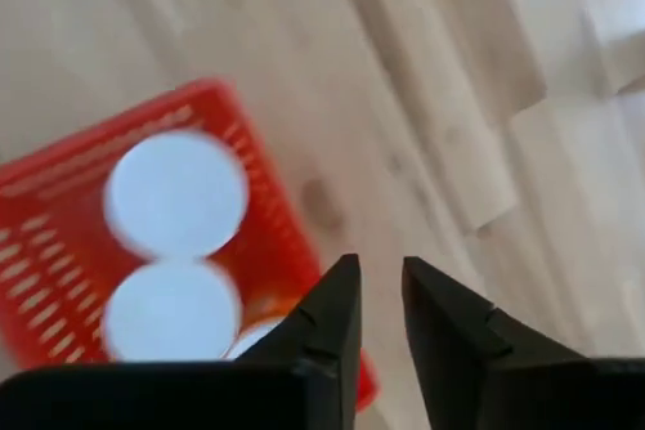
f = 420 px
In a sideways sweep starting at the far left edge of the camera view, does the gripper line up with the white cap seen at [178, 184] before or after its current spot? before
Which side of the image, left or right, is nearer to the basket seen at [40, 261]? left
Would the basket seen at [40, 261] mostly fit inside a crop of the image's left half? yes
